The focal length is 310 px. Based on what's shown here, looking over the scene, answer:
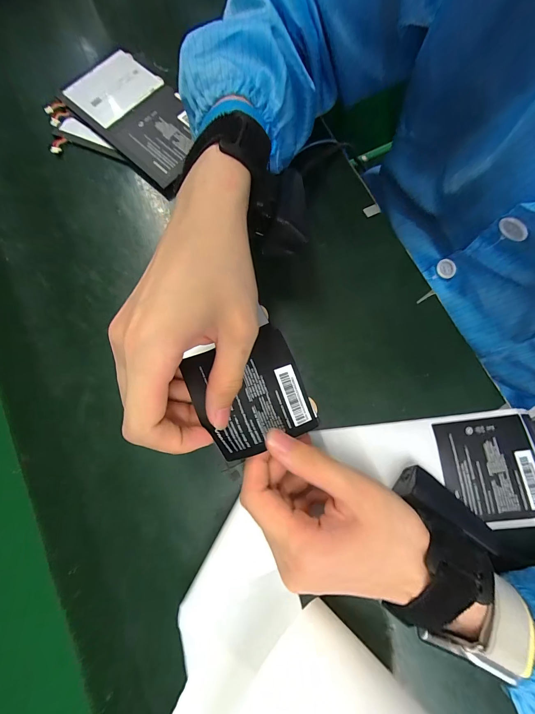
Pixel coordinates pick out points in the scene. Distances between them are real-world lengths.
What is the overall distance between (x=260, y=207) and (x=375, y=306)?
0.143 meters

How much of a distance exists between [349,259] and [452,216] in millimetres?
95

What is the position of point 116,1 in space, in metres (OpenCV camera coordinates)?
(-0.222, -0.522, 0.459)

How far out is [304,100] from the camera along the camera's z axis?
0.242 metres

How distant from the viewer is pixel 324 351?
280 mm

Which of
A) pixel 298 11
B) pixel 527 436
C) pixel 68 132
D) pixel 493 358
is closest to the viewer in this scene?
pixel 298 11

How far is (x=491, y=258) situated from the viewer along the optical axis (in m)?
0.256

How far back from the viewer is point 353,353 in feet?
0.920

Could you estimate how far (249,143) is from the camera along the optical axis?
0.623 feet

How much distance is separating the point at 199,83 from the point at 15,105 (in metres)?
0.276

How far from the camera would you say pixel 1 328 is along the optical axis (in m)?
0.278

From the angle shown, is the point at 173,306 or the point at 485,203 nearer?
the point at 173,306

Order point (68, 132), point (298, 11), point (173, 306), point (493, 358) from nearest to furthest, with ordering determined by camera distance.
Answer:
point (173, 306) < point (298, 11) < point (493, 358) < point (68, 132)

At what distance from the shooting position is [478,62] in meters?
0.203

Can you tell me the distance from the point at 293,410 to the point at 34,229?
0.314 m

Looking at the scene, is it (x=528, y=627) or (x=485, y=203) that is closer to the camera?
(x=528, y=627)

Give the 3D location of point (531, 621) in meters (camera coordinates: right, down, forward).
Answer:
(0.149, 0.149, 0.177)

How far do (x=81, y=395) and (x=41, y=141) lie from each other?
27.3 centimetres

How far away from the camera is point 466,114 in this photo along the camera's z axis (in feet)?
0.749

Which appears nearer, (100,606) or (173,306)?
(173,306)

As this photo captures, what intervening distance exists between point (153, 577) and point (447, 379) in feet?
0.957

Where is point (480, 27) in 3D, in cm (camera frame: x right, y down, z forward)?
(12.9, -20.0, 18.9)

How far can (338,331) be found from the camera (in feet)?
0.939
